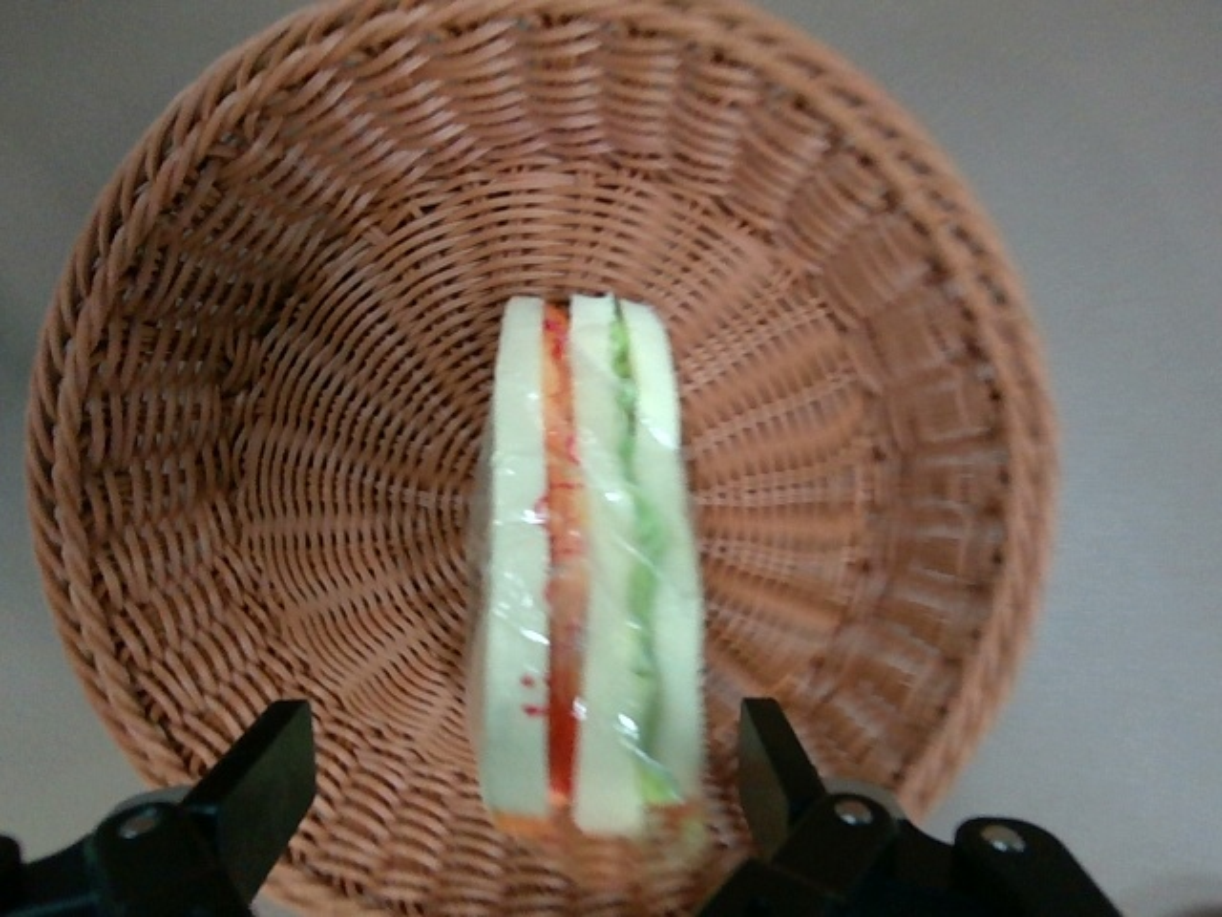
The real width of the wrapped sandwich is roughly 0.049m.
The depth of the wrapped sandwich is 0.149m.
